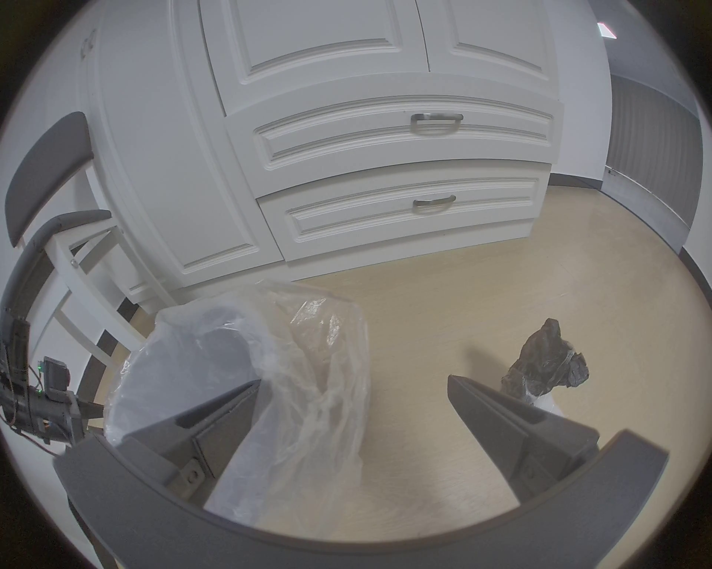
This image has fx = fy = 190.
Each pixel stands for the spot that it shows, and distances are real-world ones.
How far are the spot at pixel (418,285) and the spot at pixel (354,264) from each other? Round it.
About 19 cm.
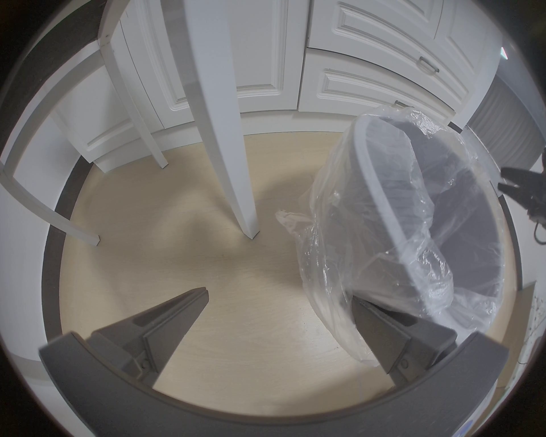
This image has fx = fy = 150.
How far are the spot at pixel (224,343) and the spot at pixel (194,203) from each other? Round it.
About 32 cm.
